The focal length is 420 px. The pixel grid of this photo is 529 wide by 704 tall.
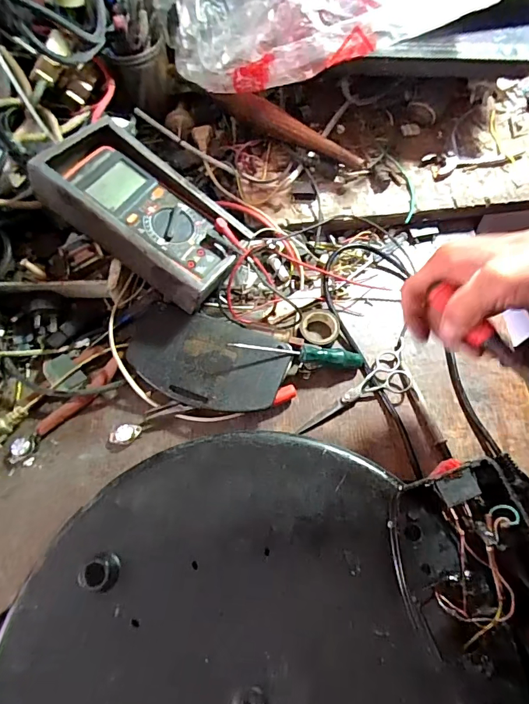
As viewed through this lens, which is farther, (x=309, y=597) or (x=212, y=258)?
(x=212, y=258)

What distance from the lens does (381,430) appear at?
1.418ft

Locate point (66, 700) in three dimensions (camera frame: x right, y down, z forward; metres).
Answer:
(-0.125, 0.221, 0.267)

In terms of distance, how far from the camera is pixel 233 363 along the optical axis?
42.8 centimetres

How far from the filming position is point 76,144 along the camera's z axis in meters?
0.434

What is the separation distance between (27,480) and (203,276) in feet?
0.867

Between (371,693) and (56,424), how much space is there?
345mm

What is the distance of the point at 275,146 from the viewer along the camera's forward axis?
0.536 metres

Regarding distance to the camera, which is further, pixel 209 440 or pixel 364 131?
pixel 364 131

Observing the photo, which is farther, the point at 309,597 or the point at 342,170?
the point at 342,170

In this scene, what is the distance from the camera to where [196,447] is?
1.055 ft

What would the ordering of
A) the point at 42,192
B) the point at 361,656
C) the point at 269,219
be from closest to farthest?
the point at 361,656 → the point at 42,192 → the point at 269,219

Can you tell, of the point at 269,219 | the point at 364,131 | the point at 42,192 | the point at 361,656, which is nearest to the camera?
the point at 361,656

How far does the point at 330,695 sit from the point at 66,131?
23.86 inches

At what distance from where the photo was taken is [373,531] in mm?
295

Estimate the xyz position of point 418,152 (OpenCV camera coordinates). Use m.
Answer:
(0.198, -0.257, 0.543)

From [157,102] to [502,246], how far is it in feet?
1.625

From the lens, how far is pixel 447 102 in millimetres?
576

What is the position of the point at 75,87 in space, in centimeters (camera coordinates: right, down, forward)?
(-23.4, -32.8, 52.2)

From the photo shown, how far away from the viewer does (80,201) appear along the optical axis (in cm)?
40.3

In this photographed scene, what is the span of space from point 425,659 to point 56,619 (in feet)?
0.793

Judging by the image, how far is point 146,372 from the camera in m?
0.430

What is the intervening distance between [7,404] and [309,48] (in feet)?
1.522
